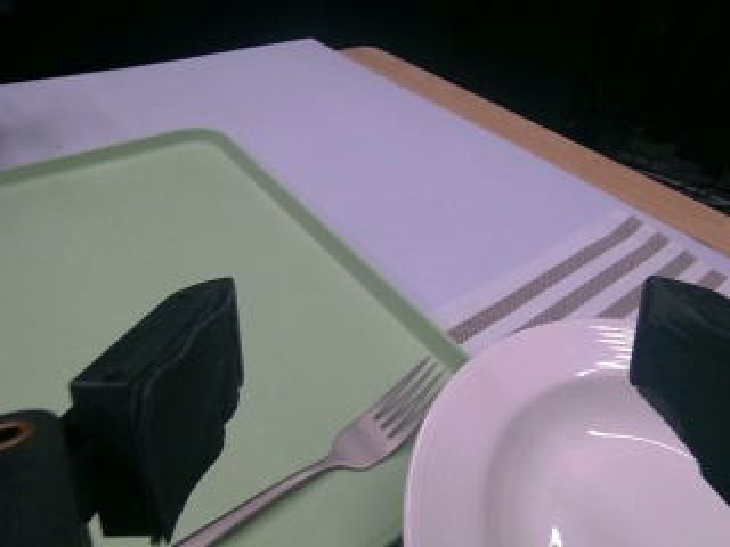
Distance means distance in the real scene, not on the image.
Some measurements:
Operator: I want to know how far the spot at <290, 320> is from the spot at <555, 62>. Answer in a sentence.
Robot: It comes to 1.455 metres.
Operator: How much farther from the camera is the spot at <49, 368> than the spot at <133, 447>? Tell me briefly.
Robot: Just about 0.196 metres.
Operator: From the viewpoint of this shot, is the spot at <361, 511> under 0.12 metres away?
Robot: No.
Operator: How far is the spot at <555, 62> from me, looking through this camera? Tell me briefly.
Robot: Somewhere near 1.437 metres.
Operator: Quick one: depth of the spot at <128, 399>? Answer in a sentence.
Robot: I'd estimate 0.062 metres.
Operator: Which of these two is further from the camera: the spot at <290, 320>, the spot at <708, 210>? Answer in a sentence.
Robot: I'd go with the spot at <708, 210>.
